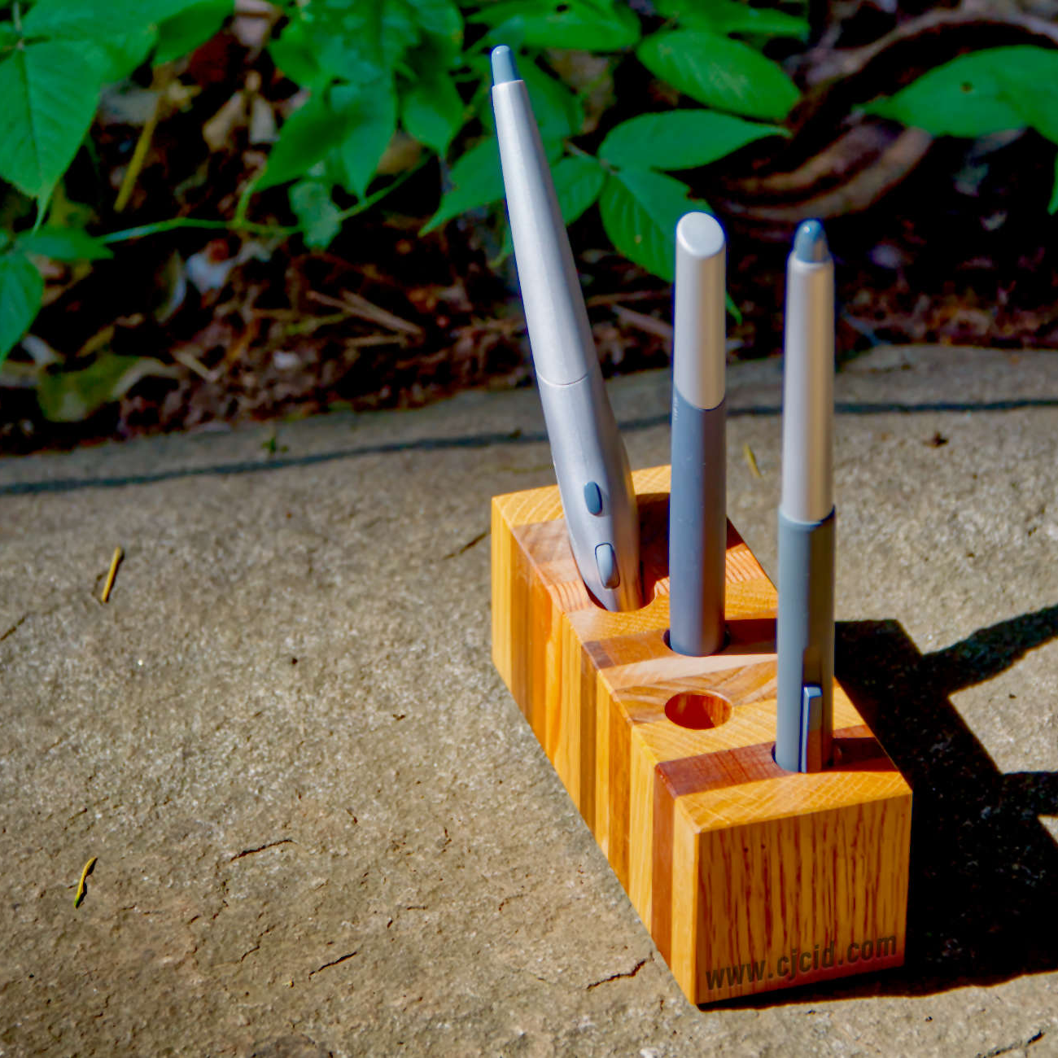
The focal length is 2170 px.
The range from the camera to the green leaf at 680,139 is 64.9cm.
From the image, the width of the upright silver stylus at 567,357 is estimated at 1.4cm.
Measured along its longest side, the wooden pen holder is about 12.9cm.
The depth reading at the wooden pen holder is 46.7cm.
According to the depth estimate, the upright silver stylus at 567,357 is 50.8cm from the camera.
